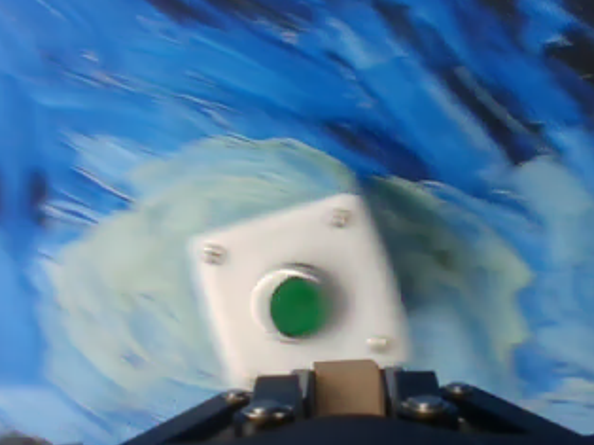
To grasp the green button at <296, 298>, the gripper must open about 0.02m.
